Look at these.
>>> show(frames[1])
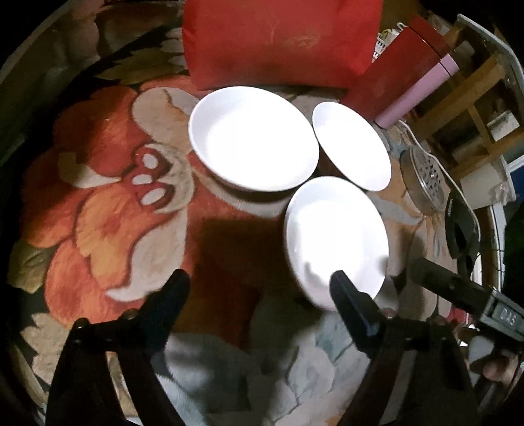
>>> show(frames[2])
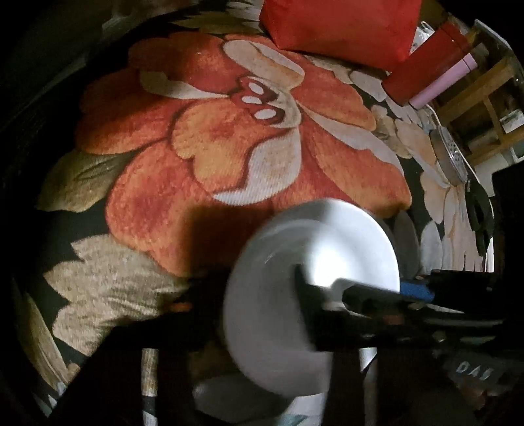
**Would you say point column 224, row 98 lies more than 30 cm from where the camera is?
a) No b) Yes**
a)

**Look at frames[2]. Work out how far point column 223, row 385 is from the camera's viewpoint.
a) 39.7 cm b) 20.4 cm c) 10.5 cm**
c)

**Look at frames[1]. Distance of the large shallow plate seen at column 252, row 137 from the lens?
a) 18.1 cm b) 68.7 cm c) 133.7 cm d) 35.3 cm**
a)

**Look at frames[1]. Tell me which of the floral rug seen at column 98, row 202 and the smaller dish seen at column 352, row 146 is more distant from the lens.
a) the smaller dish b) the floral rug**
a)

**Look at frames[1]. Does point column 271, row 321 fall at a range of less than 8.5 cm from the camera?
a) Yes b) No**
b)

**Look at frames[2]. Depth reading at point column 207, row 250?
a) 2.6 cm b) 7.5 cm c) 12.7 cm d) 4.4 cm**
c)

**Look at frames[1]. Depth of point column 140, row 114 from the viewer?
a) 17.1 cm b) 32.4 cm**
a)

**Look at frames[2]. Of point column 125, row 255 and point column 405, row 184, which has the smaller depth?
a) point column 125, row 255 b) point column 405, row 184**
a)

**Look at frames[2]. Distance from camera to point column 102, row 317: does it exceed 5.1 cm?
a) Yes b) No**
a)

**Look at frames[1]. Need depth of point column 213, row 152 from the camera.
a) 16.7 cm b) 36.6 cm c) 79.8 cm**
a)

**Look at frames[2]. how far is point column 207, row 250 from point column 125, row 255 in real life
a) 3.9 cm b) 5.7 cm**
b)

